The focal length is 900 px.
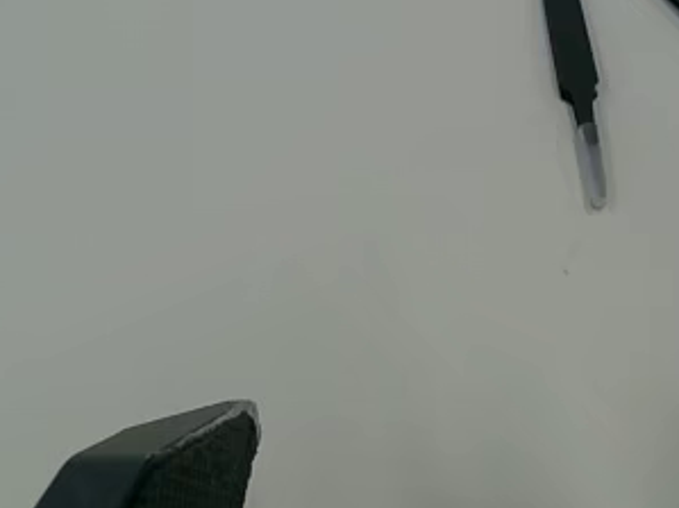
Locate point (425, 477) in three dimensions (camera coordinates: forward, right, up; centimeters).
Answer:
(13.9, 1.3, -3.5)

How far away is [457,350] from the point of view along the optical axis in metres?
0.15

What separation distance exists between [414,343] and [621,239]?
0.04 meters

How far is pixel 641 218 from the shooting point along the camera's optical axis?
0.17 m

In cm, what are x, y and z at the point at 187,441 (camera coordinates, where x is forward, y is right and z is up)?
(8.3, -1.4, -1.7)

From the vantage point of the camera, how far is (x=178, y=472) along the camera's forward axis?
7.9cm

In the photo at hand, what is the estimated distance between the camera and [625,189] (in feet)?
0.57

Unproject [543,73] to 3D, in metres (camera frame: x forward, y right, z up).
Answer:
(0.203, 0.046, 0.041)

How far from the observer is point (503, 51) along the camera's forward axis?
0.691 feet

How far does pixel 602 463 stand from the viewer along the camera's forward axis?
13.5 centimetres

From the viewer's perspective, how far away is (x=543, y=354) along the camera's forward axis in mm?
152

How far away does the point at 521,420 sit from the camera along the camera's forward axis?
0.471 feet

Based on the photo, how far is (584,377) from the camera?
0.15 m
